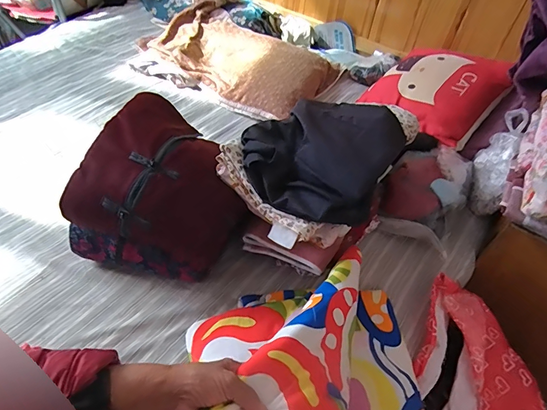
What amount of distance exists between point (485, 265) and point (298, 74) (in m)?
0.705

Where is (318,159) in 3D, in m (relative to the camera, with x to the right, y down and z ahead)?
(0.079, -0.079, 0.655)

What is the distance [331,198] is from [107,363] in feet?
1.201

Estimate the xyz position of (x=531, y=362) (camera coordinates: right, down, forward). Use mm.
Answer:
(628, 384, 909)

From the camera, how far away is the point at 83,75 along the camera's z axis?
1.200 meters

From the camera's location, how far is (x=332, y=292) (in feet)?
1.805

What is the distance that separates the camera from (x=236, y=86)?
109.8 cm

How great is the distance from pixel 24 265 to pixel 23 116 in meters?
0.495

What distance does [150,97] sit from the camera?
2.521ft

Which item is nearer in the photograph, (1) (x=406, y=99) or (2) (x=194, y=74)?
(1) (x=406, y=99)

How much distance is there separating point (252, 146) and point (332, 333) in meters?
0.330

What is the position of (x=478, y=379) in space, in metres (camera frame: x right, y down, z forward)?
(0.360, 0.307, 0.656)

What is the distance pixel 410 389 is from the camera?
1.957 ft

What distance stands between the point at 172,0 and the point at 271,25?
394 mm

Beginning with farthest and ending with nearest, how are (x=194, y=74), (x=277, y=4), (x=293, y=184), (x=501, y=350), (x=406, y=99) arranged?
(x=277, y=4)
(x=194, y=74)
(x=406, y=99)
(x=501, y=350)
(x=293, y=184)

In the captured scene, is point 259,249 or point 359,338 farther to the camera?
point 259,249

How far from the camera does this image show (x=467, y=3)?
1060 millimetres

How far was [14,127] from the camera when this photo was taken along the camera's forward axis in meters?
1.009

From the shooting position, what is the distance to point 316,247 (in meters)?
0.665

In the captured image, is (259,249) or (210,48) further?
(210,48)

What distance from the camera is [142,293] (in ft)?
2.362

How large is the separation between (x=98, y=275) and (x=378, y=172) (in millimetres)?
570

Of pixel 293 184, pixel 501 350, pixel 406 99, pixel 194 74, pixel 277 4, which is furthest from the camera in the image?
pixel 277 4
